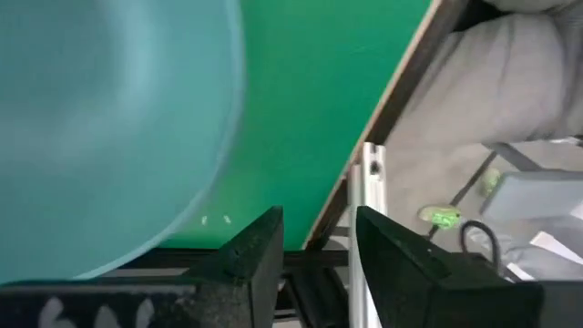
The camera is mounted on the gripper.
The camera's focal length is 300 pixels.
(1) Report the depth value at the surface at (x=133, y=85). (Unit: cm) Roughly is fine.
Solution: The surface at (x=133, y=85) sits about 14 centimeters away.
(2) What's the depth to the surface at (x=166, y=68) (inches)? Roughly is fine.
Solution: The camera is 6 inches from the surface at (x=166, y=68).
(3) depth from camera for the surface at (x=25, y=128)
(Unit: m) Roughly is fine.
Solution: Approximately 0.14 meters.
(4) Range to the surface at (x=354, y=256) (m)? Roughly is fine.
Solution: I'd estimate 0.21 meters.
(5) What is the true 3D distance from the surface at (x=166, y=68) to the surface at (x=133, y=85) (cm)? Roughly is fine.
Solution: 2 centimeters
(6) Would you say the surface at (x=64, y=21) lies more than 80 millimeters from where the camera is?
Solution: yes
